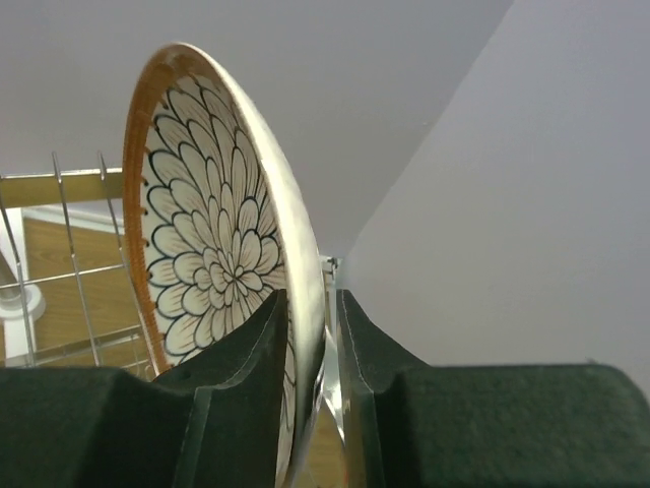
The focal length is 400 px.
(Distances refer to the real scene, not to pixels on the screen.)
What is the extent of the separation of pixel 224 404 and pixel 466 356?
442 millimetres

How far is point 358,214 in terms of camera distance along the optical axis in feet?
2.38

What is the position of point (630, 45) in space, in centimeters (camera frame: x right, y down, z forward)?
(25.4, -16.9, 33.1)

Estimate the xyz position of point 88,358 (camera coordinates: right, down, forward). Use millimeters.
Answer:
(-320, 150, 529)

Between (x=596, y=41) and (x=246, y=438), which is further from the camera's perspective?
(x=596, y=41)

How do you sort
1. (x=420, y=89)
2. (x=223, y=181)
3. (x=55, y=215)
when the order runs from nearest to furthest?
1. (x=223, y=181)
2. (x=420, y=89)
3. (x=55, y=215)

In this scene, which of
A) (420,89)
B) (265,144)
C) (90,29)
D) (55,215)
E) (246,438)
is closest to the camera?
(246,438)

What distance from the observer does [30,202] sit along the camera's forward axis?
0.833ft

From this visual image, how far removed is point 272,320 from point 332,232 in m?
0.65

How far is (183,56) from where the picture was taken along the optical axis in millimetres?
166

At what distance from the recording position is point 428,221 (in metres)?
0.57

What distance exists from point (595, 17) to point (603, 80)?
67mm

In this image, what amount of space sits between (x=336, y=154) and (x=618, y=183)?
381mm

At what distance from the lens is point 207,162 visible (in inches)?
8.27

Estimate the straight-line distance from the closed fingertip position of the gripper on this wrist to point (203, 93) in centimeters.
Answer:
10.8

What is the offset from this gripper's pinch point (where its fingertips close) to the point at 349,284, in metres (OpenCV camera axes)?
(0.049, 0.054, 0.630)

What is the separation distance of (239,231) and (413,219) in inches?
17.43

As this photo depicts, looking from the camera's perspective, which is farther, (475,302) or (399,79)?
(399,79)

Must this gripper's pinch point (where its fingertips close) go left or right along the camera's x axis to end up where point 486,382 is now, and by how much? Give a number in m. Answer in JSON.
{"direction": "right", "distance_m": 0.019}

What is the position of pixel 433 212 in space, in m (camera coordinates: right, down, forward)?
(0.149, -0.047, 0.562)

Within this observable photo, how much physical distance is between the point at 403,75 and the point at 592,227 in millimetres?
308

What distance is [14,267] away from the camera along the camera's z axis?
0.56 meters

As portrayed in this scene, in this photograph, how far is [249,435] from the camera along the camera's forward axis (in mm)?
84

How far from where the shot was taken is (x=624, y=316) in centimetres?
30.5

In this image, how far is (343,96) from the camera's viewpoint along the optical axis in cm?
54.3

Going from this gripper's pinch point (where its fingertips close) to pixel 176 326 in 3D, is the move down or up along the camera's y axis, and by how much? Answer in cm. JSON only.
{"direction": "down", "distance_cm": 3.2}

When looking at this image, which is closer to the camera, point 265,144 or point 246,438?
point 246,438
